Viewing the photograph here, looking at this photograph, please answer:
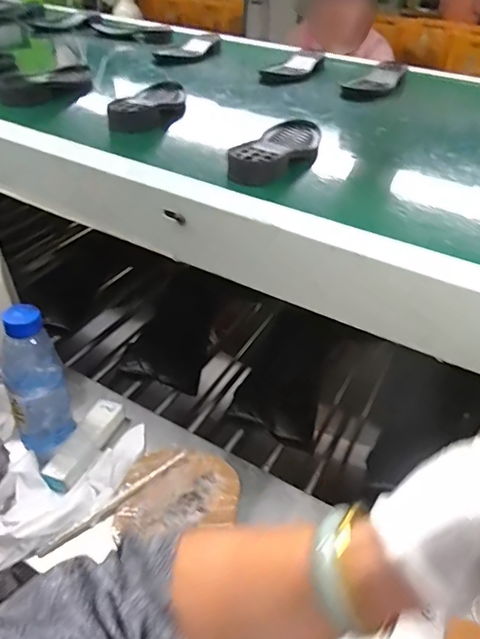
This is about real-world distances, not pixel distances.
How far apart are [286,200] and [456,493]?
39.5 cm

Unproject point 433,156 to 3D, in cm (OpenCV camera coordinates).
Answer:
(24.9, -20.9, 59.9)

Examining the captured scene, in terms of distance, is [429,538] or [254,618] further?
[254,618]

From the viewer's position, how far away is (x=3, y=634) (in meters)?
0.244

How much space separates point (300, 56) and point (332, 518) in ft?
3.112

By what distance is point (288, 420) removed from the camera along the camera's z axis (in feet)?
2.688

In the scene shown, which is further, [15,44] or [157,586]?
[15,44]

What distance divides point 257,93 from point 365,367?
602mm

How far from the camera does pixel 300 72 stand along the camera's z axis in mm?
918

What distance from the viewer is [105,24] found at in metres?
1.199

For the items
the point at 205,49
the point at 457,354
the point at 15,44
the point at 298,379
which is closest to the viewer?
the point at 457,354

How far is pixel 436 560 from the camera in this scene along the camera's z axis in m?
0.233

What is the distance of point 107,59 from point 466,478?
4.625 feet

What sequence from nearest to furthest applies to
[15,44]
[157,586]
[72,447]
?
[157,586], [72,447], [15,44]

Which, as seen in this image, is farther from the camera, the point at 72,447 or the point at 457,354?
the point at 72,447

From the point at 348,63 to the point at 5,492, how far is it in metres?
0.951

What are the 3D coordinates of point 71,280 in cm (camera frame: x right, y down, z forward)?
(-33.9, -7.9, 94.5)

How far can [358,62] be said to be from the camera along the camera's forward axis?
0.942 metres

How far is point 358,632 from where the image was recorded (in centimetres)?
26.2

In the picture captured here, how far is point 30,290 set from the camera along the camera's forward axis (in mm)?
907

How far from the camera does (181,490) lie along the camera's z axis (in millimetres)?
584

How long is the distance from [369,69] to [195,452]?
0.803m

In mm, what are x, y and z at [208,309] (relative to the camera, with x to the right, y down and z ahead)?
(-55, -16, 801)
